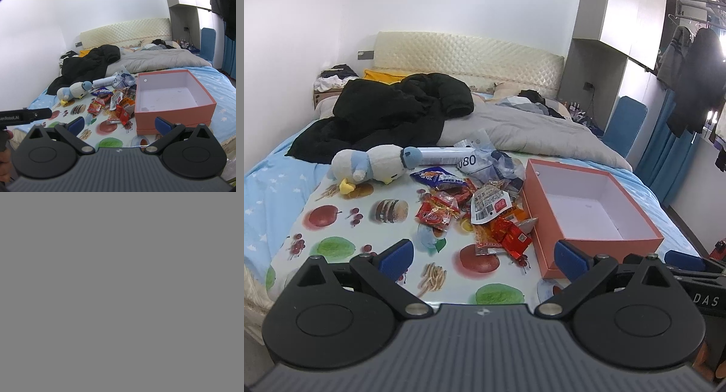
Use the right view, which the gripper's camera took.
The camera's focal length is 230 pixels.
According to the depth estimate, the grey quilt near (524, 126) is 1.05 metres from the camera.
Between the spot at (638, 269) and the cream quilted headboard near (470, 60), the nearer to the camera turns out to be the spot at (638, 269).
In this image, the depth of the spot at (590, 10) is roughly 1.36 metres.
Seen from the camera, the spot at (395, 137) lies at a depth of 0.74 metres.
